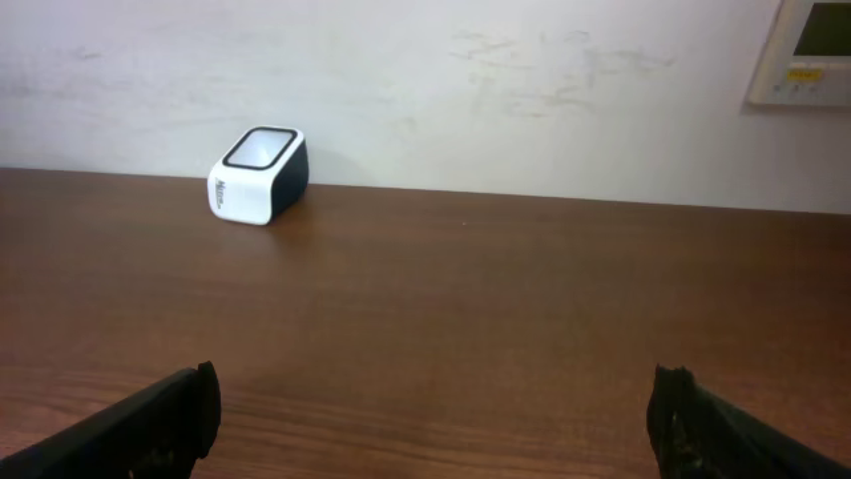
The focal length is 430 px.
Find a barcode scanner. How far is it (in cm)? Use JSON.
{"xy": [259, 176], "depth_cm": 50.8}
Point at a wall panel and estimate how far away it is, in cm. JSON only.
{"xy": [805, 53], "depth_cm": 48.6}
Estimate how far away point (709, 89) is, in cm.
52.4
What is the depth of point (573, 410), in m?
0.297
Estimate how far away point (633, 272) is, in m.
0.449
